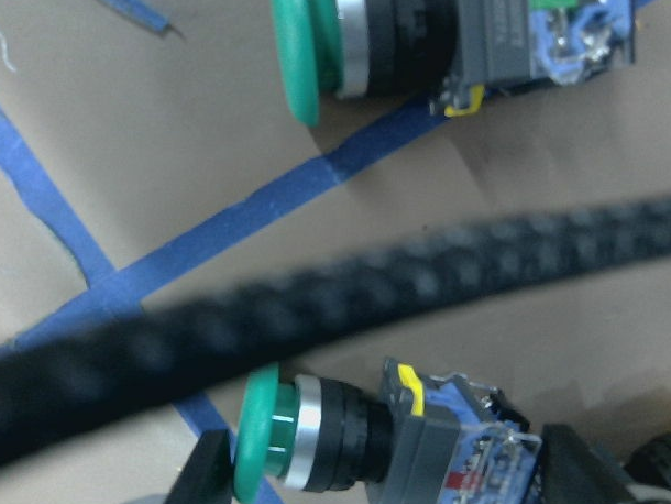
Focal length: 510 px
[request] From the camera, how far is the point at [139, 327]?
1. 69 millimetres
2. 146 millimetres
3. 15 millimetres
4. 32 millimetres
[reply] 2
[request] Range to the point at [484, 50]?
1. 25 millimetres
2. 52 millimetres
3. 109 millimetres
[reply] 3
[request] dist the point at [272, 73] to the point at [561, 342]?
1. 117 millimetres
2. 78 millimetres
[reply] 1
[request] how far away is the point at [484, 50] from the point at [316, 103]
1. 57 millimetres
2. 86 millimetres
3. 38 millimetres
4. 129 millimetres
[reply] 3
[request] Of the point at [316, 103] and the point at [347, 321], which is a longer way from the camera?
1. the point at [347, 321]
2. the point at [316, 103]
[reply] 1
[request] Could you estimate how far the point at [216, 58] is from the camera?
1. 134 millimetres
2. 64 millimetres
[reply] 1
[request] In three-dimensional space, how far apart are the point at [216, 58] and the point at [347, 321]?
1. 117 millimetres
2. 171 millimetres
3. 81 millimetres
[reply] 3
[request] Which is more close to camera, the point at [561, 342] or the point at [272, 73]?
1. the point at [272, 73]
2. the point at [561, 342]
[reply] 1
